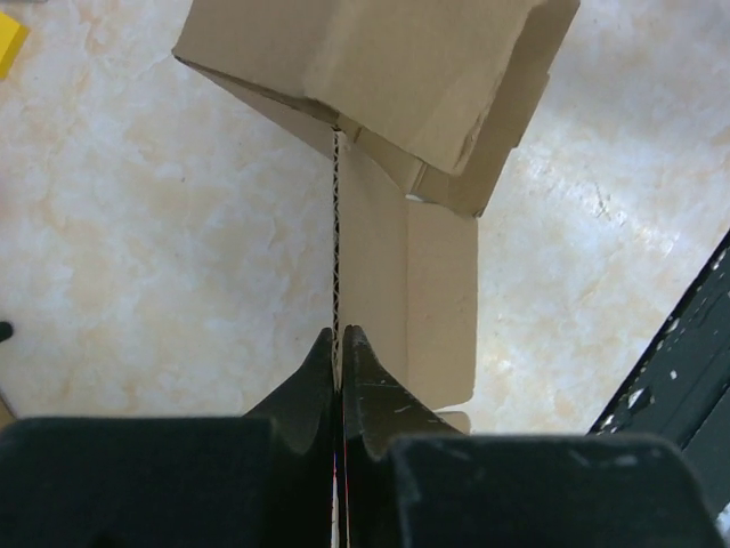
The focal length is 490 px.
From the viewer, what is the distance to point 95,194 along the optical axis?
0.411 m

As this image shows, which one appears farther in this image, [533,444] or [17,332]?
[17,332]

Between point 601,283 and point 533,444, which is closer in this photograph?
point 533,444

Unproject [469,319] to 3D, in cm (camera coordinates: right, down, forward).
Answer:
(8.5, 3.7, 40.7)

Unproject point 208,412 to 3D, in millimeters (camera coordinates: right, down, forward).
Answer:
(-135, 119, 417)

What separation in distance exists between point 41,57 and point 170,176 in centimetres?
15.4

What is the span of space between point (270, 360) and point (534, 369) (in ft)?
0.717

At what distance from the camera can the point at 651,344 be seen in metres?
0.412

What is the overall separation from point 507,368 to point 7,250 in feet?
1.448

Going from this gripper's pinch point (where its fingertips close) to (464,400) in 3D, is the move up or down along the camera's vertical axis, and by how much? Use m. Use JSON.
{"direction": "down", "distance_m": 0.085}

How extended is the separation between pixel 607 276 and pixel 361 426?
0.383 metres

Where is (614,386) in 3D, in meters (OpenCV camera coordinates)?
(0.203, 0.092, 0.409)

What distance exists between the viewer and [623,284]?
40.6 cm

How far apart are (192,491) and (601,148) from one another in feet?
1.434

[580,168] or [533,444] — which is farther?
[580,168]

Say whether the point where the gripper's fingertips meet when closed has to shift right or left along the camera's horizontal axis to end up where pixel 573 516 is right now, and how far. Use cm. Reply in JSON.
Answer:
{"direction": "right", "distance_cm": 2.0}

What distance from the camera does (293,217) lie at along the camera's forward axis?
1.342 ft

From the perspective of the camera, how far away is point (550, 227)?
40.5 centimetres

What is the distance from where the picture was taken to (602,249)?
40.5 cm

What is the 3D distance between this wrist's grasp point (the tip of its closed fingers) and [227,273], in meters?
0.285

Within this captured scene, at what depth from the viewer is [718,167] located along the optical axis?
0.401 meters

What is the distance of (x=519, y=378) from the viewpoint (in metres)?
0.411

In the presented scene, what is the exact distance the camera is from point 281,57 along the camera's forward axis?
0.146 m

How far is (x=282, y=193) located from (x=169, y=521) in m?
0.392

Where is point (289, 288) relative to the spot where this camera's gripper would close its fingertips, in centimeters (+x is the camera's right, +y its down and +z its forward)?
(-5.7, -0.7, 26.2)
